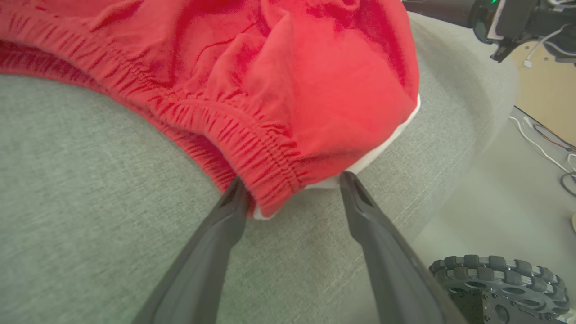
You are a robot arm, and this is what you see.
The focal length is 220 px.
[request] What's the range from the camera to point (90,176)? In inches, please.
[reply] around 3.7 inches
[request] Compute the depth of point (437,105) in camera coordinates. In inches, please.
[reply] around 7.7 inches
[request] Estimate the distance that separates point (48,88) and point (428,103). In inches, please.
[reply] around 10.5 inches
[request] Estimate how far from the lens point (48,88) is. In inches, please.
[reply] around 4.4 inches
